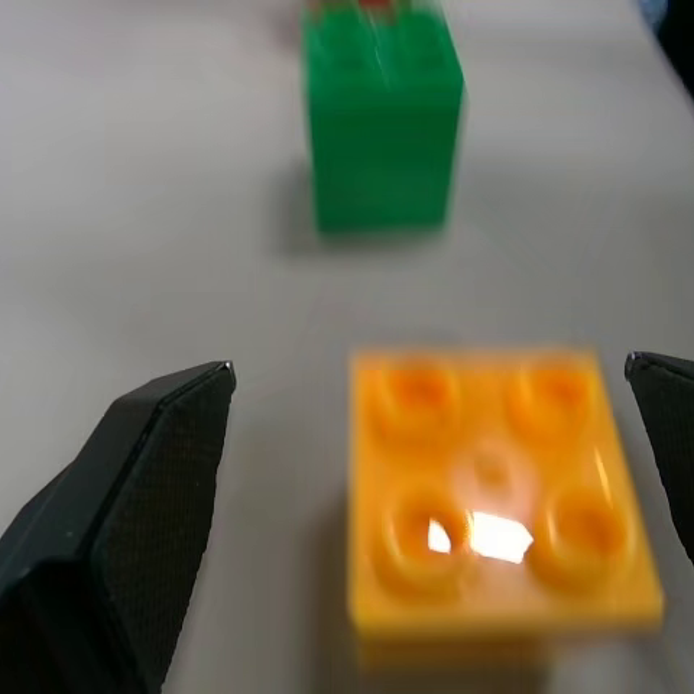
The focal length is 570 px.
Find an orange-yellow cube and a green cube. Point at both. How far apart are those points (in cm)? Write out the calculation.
Orange-yellow cube: pixel (499, 534), depth ≈ 6.8 cm
Green cube: pixel (386, 86), depth ≈ 11.0 cm
Gap in the image plane ≈ 7.4 cm
Depth gap = 11.0 - 6.8 = 4.2 cm
Straight-line distance = sqrt(gap in the image plane^2 + depth gap^2) = sqrt(7.4^2 + 4.2^2) = 8.5 cm
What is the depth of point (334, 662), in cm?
8.3
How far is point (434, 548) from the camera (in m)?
0.068
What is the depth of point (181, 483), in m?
0.075
